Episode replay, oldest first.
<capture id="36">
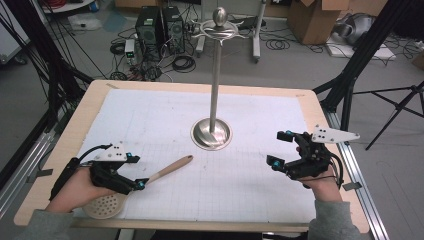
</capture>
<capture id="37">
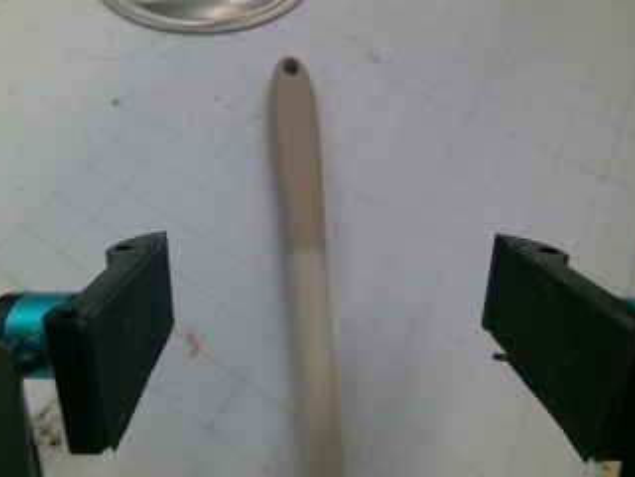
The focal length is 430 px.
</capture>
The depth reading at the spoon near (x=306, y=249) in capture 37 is eighteen centimetres.
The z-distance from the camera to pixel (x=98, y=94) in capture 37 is twenty-two centimetres.
